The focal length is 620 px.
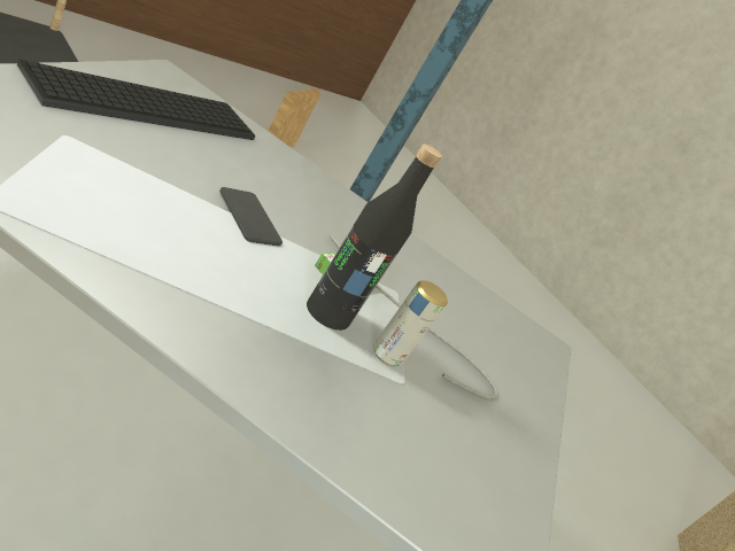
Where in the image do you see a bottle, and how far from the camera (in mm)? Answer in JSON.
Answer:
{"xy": [370, 247], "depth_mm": 865}

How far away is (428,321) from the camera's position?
89.7 cm

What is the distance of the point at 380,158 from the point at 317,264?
134.4cm

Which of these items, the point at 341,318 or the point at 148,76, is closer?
the point at 341,318

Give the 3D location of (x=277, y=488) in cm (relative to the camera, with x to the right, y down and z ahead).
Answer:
(-25.7, 60.8, 178.0)

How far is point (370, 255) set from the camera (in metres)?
0.871

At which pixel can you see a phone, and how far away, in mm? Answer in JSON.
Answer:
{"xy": [250, 217], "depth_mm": 1058}

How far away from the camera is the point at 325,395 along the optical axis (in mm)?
817

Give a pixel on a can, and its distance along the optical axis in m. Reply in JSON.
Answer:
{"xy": [410, 323], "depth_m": 0.897}

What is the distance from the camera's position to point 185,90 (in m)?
1.368

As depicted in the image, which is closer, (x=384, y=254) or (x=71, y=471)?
(x=384, y=254)

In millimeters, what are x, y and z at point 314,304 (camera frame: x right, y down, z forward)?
(-80, 44, 934)

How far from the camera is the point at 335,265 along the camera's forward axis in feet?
2.962

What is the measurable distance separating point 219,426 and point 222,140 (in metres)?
0.940

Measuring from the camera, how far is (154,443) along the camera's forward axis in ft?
5.538

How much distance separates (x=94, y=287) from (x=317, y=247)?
1.443 ft

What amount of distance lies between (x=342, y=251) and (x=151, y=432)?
1092 millimetres

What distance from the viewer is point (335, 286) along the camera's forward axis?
90.4cm

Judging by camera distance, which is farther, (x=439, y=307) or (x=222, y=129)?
(x=222, y=129)

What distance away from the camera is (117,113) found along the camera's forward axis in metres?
1.104
